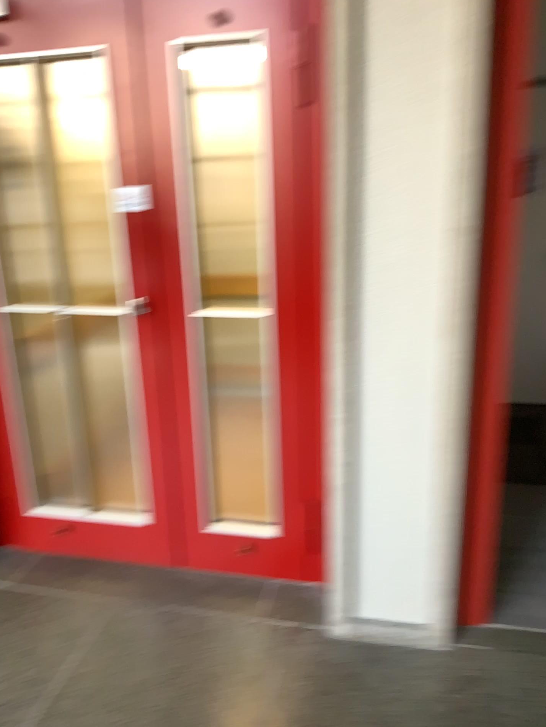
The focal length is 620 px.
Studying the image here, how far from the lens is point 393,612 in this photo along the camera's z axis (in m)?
2.11

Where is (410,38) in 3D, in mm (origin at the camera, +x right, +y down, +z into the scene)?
(355, -839, 1588)

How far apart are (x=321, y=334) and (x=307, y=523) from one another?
2.42ft

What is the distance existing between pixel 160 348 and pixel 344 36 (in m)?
1.20

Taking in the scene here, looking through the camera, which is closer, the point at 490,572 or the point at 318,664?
the point at 318,664

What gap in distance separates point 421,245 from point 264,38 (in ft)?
2.64

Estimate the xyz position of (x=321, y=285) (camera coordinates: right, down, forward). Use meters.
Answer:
(0.16, -0.26, 2.07)

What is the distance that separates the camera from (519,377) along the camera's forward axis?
4119mm

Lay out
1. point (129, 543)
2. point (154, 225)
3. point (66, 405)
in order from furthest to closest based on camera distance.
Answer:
point (66, 405) > point (129, 543) > point (154, 225)

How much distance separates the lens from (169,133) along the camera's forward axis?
6.63 ft

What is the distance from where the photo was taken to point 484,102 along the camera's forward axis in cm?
159

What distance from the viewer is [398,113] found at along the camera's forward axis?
64.8 inches

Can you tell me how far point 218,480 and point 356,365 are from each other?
165 centimetres

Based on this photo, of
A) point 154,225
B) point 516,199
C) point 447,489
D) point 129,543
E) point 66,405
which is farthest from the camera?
point 66,405

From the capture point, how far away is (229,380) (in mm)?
4286

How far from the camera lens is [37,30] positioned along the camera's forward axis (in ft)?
6.67

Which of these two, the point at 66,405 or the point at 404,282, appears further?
the point at 66,405

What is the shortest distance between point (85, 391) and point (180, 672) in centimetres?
121

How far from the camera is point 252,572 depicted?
8.01ft

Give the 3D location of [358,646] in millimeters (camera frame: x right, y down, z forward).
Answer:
(287, 951, 2072)

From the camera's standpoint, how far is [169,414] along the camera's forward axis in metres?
2.33

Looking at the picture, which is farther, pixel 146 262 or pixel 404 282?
pixel 146 262

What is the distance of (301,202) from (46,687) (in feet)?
5.71
